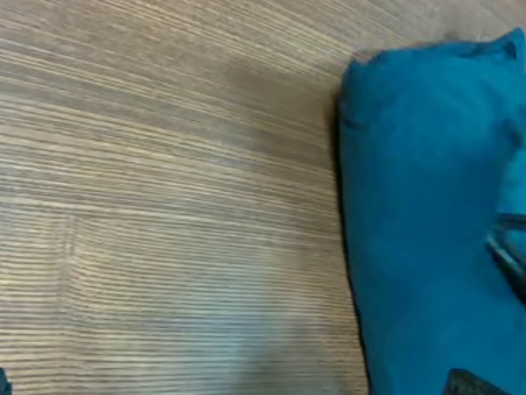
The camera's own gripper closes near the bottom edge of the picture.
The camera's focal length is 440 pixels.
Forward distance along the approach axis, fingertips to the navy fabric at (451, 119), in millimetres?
183

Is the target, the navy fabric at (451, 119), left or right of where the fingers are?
right

